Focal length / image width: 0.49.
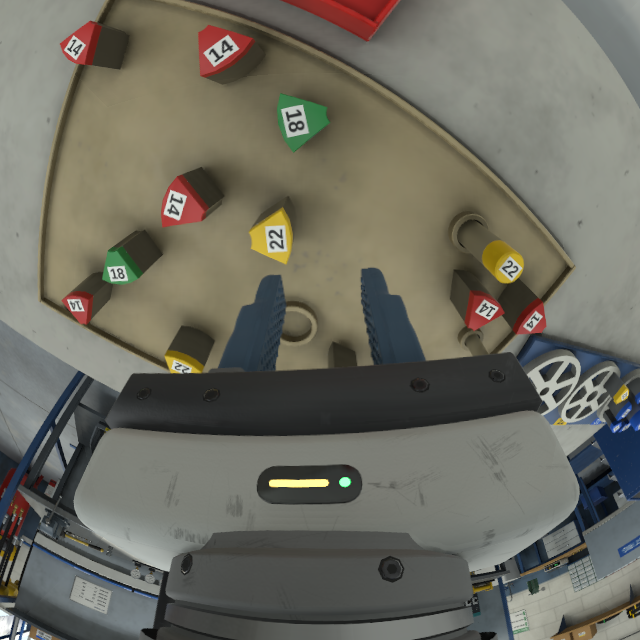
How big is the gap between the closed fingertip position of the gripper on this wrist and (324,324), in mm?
118

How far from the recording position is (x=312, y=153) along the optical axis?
19.8 cm

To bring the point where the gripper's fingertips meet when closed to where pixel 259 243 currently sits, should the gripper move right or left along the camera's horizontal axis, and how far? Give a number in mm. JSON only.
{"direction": "left", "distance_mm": 39}

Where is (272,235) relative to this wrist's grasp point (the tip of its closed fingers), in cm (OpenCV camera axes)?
(-3.0, -3.5, 2.3)

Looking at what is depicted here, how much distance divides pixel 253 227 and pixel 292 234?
25 mm

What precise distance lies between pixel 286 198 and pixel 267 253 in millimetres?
46

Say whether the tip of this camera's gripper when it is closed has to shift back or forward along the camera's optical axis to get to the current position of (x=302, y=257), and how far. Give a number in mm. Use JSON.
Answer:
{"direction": "forward", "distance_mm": 80}

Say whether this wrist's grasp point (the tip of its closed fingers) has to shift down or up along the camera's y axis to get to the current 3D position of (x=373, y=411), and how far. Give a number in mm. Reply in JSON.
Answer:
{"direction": "down", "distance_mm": 36}

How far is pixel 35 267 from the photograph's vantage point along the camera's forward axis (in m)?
0.245

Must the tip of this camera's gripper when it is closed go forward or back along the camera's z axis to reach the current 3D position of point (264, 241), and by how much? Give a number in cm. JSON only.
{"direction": "forward", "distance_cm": 2.5}

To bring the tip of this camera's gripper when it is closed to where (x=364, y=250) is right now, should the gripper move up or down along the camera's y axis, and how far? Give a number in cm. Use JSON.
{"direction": "up", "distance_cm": 3.7}

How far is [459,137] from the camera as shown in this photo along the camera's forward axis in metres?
0.191

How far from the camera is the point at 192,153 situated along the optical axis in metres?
0.195

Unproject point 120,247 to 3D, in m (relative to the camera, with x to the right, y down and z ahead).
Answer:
(-0.144, -0.052, 0.192)

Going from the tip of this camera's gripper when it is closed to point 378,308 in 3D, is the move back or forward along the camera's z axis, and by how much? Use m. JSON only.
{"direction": "back", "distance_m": 0.039}

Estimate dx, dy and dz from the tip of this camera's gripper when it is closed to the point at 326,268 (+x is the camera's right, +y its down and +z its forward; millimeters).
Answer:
(4, -24, 86)

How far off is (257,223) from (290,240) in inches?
0.99

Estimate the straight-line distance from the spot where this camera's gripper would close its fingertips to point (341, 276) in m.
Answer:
0.093

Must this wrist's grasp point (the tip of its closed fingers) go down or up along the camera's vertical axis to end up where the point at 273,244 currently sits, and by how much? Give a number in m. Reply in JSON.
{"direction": "up", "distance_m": 0.030}

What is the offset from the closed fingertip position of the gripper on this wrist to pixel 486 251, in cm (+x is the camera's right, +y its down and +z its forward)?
(10.5, -2.7, 1.6)
